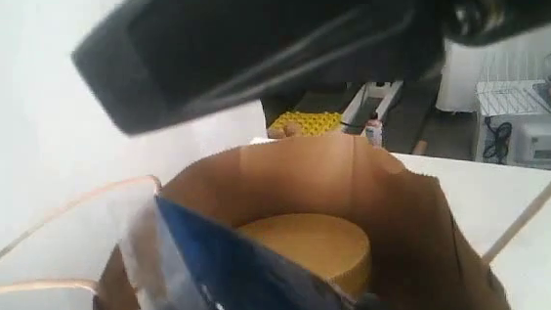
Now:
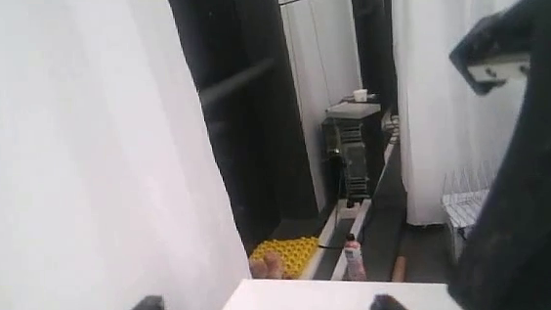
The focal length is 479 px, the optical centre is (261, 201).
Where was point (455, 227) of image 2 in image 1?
[483, 115]
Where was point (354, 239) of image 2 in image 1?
[377, 118]
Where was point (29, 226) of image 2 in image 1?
[48, 54]
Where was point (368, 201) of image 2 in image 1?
[400, 82]
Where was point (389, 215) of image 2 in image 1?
[418, 98]
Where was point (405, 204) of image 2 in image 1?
[437, 88]
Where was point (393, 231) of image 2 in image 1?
[419, 115]
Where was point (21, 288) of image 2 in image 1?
[42, 114]
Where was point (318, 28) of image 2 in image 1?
out of view
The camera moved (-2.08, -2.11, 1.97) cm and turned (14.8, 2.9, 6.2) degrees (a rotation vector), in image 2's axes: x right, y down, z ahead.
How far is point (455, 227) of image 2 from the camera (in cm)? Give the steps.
Match in image 1: (483, 115)
Lens distortion: small
Without the rotation = (483, 115) rotated by (-14.8, -2.9, -6.2) degrees = (447, 219)
Parallax in x = 447 - 455 = -8 px, too small to triangulate
Estimated depth ~ 164.8 cm
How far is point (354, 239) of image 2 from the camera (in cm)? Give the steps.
Match in image 1: (377, 118)
Lens distortion: small
Without the rotation = (377, 118) rotated by (-14.8, -2.9, -6.2) degrees = (347, 232)
Parallax in x = 347 - 354 = -7 px, too small to triangulate
Estimated depth ~ 178.9 cm
